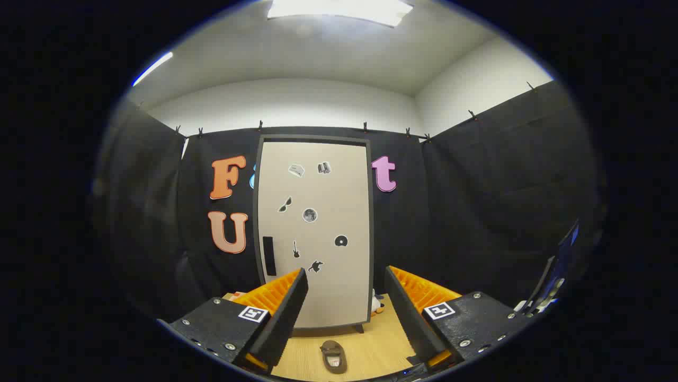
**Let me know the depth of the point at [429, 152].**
116.6 cm.

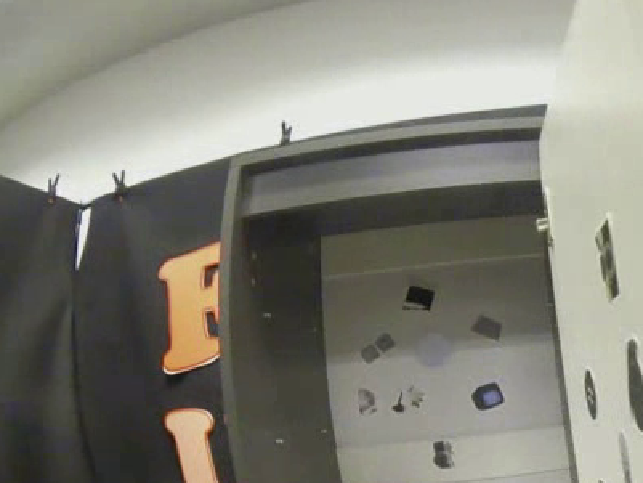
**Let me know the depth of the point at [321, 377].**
74.7 cm.

